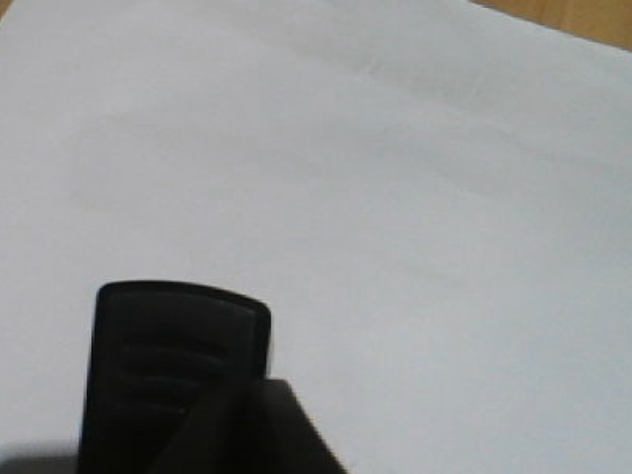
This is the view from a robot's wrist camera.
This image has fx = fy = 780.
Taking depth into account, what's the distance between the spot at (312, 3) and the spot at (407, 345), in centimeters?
About 12.7 cm.
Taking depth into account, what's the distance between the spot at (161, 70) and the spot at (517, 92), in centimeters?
About 11.8 cm.
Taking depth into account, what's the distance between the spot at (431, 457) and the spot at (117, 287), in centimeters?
About 10.7 cm.
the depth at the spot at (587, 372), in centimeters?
The depth is 22.3 cm.
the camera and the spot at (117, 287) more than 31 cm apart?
No
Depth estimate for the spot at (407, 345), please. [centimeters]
Maybe 22.5 cm.
